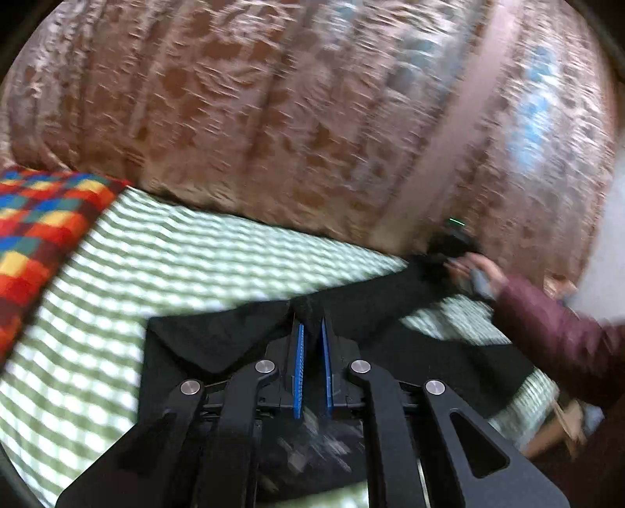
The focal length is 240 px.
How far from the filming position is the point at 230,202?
0.460 meters

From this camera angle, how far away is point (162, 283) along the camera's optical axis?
0.287 metres

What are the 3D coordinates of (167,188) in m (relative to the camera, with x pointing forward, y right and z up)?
(0.399, -0.286, 0.147)

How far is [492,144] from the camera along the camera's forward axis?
0.400m

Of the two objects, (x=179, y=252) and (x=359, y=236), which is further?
(x=359, y=236)

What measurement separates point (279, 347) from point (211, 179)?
0.409 metres

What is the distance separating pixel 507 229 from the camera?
1.728 ft

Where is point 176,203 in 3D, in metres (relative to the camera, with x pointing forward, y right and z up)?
(0.435, -0.281, 0.123)

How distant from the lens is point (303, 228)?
0.531 meters

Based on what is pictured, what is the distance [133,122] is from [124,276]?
0.288 m

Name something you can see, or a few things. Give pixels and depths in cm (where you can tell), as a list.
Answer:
- bright patchwork blanket (43, 235)
- bed (164, 274): 30.3 cm

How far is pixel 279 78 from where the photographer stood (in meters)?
0.303

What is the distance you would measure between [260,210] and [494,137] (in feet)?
1.905

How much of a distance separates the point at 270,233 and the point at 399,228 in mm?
304

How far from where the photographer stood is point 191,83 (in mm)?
268

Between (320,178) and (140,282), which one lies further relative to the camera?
(320,178)

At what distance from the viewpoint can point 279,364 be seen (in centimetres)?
8.1
